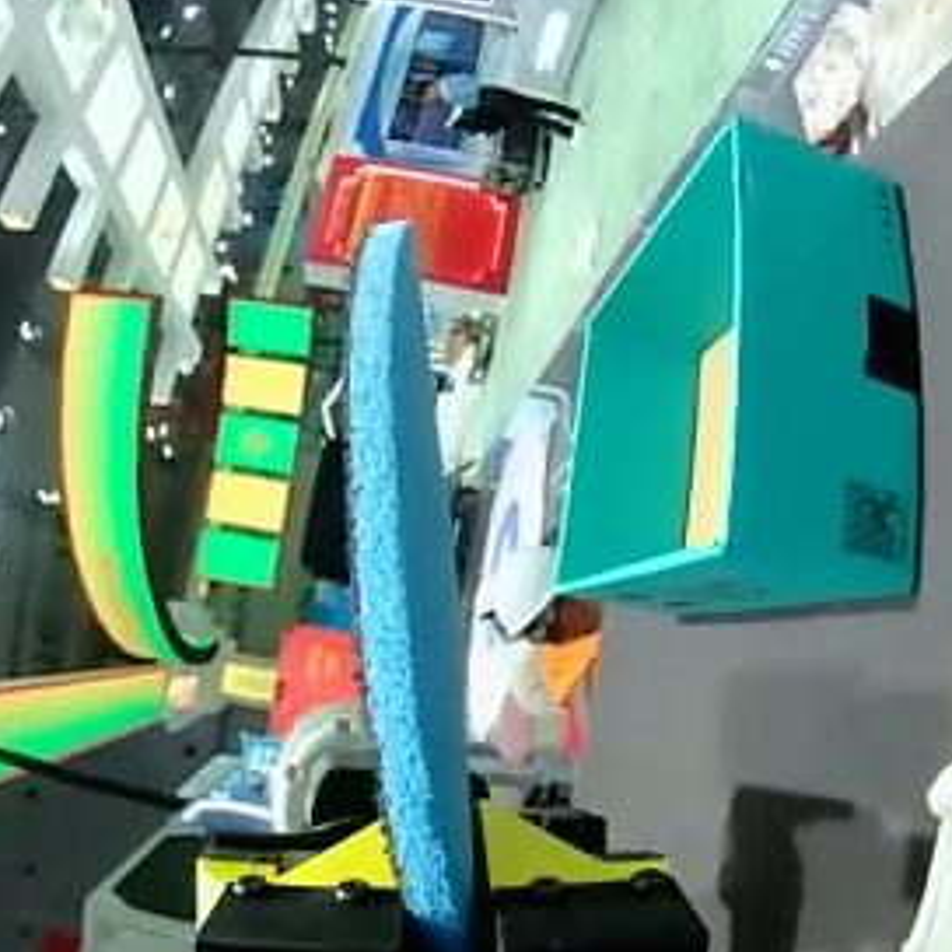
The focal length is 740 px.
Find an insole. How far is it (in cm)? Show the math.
Pixel: (404, 610)
Opposite edges: (387, 817), (474, 808)
Size in pixels = √((474 − 387)² + (817 − 808)²) = 87 px
True size ≈ 1.1 cm
Depth = focal length × true size ÷ size in pixels = 740 × 1.1 ÷ 87 = 9.4 cm
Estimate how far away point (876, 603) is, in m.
0.417
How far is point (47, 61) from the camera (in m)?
5.151
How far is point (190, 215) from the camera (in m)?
8.014
